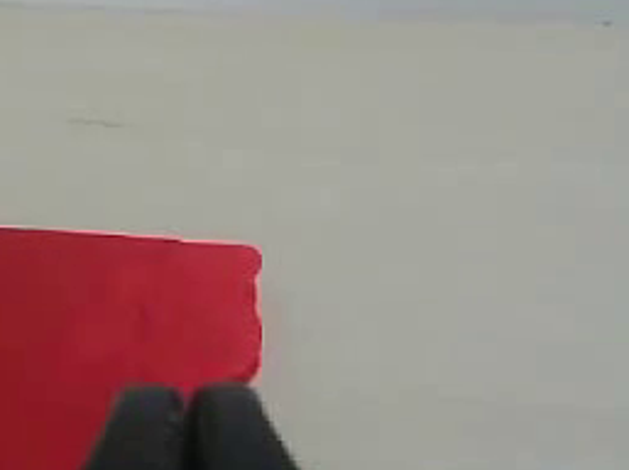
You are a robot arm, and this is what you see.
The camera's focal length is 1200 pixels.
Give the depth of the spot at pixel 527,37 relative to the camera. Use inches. The spot at pixel 527,37 sits about 27.0 inches away.
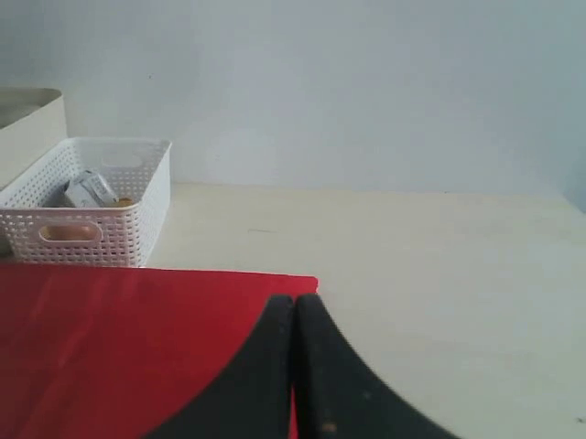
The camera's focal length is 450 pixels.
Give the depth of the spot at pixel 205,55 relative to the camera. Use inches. The spot at pixel 205,55 sits about 24.4 inches away.
